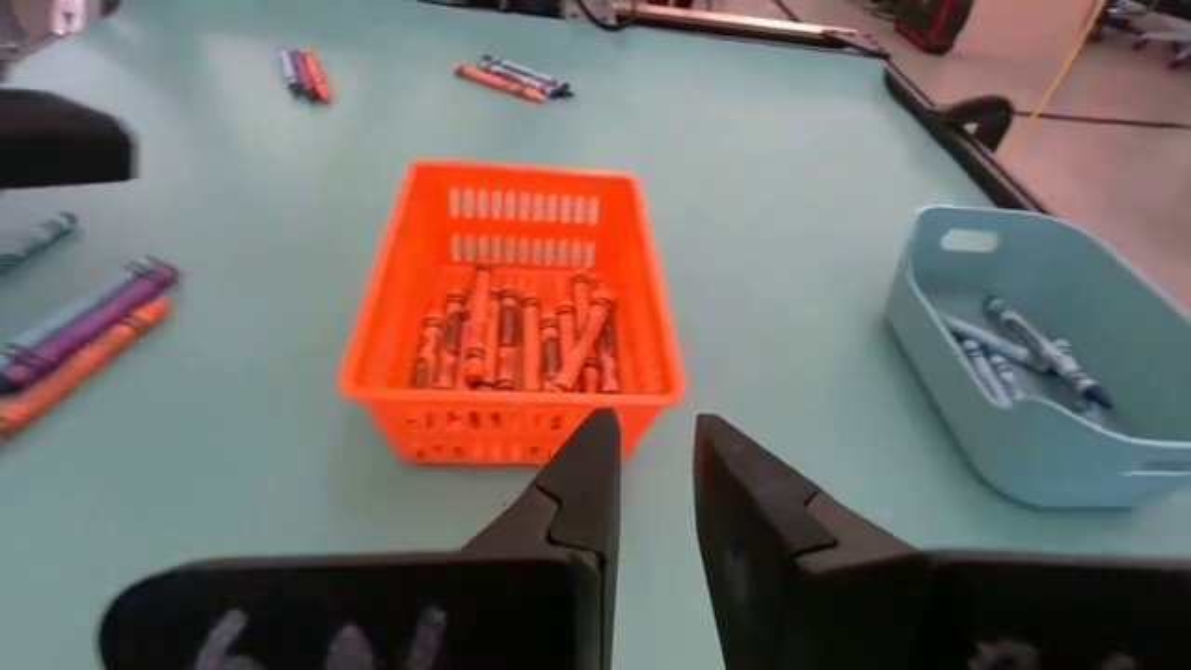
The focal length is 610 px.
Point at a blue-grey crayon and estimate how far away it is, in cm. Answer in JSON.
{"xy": [1015, 352], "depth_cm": 31.5}
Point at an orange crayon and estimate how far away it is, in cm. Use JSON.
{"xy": [93, 356], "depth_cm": 25.0}
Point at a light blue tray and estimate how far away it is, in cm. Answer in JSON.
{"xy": [1056, 462], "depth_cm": 22.8}
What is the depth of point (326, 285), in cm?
30.3
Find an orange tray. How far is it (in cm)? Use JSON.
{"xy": [548, 222], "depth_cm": 31.1}
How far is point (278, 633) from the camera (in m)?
0.036
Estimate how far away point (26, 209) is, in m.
0.319
